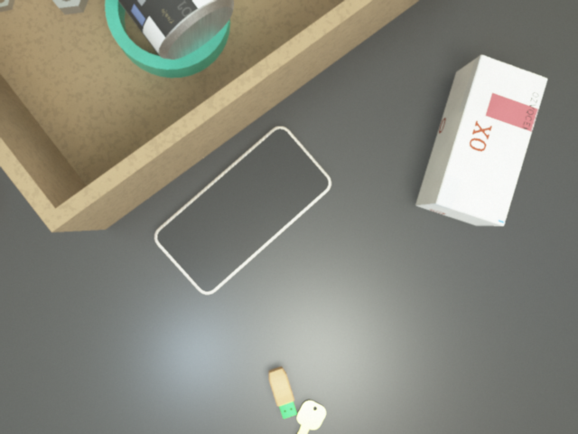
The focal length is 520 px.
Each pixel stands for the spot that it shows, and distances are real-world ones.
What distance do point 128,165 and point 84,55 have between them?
16.6 centimetres

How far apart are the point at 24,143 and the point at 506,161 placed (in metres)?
0.346

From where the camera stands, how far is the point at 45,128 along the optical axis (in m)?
0.414

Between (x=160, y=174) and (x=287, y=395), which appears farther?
(x=287, y=395)

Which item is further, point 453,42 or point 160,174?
point 453,42

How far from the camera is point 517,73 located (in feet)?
1.324

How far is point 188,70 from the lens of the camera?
412 mm

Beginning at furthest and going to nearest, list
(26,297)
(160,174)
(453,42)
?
1. (453,42)
2. (26,297)
3. (160,174)

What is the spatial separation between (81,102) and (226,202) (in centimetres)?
14.0

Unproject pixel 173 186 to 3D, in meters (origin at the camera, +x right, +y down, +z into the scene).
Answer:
(-0.095, -0.025, 0.426)

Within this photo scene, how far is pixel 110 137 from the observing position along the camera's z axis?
1.373ft

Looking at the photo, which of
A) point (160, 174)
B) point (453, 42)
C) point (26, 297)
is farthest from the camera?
point (453, 42)

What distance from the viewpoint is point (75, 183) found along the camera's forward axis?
387 mm

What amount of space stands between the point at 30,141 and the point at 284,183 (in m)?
0.188

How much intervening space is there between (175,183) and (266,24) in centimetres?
15.2

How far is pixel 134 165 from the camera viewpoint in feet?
1.003

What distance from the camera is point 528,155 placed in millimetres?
454

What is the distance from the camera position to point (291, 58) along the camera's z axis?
315 mm

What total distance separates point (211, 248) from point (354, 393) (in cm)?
17.2

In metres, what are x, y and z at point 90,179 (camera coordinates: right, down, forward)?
(-0.159, -0.030, 0.417)

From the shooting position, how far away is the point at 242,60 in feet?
1.408

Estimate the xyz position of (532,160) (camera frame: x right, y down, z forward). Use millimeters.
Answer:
(213, -49, 455)

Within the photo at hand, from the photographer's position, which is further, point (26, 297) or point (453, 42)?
point (453, 42)
